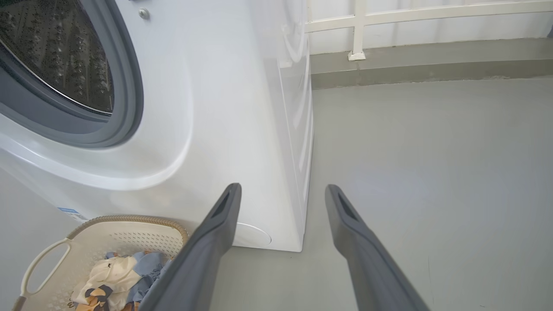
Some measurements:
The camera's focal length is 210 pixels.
Relative to the camera, the spot at pixel column 505, row 159 sits at a depth of 50.5 centimeters.
The direct distance between the spot at pixel column 405, row 236 and the spot at pixel column 158, row 118 works out to 47.5 centimeters.
The camera is separated from the spot at pixel column 405, row 236 by 42.0 centimeters.
The depth of the spot at pixel column 158, row 118 is 24.9 centimeters.
